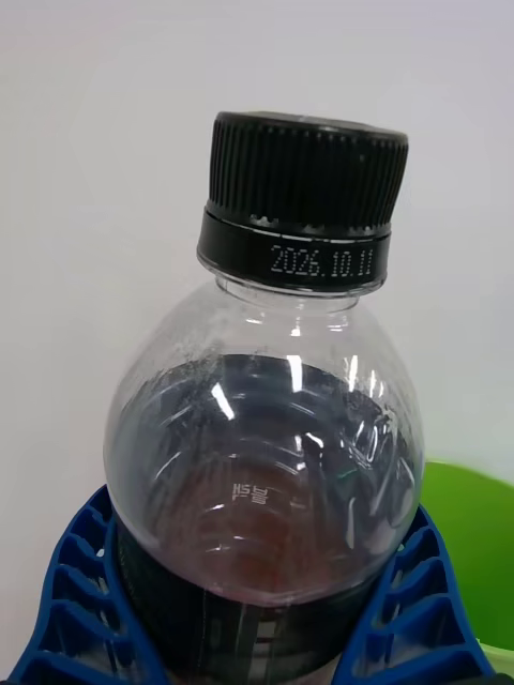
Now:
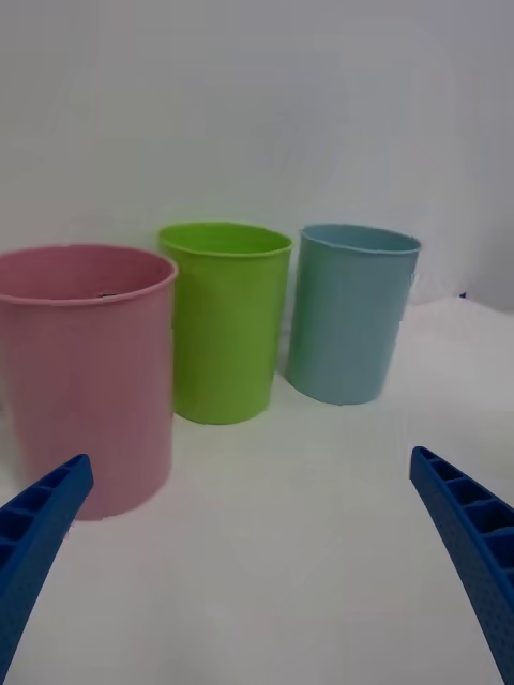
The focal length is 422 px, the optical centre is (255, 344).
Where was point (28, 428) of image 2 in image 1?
out of view
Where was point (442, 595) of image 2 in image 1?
out of view
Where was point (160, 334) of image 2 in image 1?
out of view
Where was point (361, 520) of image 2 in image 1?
out of view
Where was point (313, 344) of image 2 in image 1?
out of view
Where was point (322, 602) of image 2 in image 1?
out of view
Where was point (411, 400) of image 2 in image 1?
out of view
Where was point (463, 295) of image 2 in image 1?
out of view
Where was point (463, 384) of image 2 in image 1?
out of view
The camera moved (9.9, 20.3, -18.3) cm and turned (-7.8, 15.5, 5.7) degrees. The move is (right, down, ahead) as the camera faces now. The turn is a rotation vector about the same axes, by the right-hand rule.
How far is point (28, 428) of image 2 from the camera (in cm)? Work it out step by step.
Same point in image 1: out of view, so can't triangulate
Depth ≈ 34.7 cm
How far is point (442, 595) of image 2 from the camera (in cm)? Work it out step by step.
Same point in image 1: out of view, so can't triangulate
Depth ≈ 34.6 cm
